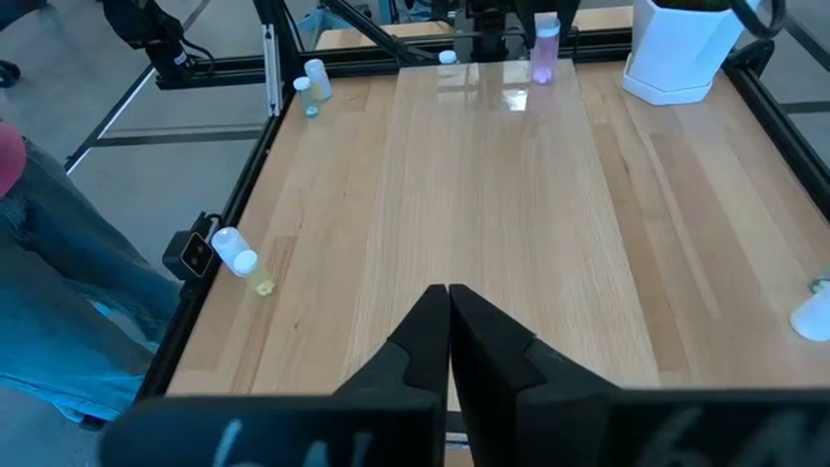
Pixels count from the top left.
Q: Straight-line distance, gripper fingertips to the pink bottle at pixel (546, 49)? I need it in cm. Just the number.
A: 38.1
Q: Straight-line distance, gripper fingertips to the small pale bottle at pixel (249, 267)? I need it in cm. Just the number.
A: 39.6
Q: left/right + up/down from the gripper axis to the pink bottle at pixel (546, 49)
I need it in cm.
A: right by 11.9, up by 7.9
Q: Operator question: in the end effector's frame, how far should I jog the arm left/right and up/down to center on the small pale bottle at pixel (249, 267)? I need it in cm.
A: left by 19.0, down by 14.1
